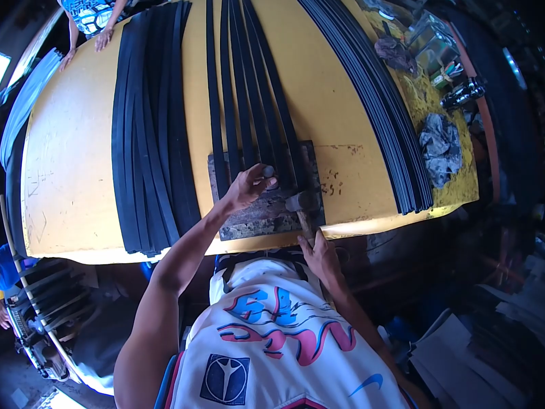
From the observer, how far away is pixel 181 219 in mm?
562

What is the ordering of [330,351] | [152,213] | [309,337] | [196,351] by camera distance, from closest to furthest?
[196,351], [330,351], [309,337], [152,213]

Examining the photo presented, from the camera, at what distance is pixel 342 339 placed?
0.774 feet

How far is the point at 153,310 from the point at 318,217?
0.467m

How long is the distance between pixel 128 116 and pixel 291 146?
0.549m

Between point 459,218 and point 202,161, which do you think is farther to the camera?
point 459,218

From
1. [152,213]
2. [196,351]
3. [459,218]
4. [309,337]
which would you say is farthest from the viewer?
[459,218]

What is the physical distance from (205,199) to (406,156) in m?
0.634

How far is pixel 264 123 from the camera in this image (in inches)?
22.45

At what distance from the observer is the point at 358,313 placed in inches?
15.41

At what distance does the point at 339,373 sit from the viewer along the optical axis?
0.588ft

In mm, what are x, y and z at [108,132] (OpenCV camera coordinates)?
(-580, -270, 543)

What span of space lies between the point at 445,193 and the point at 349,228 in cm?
45.2

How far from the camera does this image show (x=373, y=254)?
4.624ft

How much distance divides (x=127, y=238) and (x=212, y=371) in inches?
21.34

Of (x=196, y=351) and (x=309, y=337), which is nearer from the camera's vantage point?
(x=196, y=351)

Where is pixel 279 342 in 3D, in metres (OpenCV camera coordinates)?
(0.011, 0.188, 0.243)

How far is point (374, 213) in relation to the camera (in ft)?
1.950

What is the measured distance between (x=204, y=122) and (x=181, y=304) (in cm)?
102.3

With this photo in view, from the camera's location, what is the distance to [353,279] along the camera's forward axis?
134.6 centimetres

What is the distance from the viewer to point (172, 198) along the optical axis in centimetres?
55.6

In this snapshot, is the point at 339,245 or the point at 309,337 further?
the point at 339,245

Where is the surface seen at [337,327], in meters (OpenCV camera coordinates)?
(0.101, 0.185, 0.268)
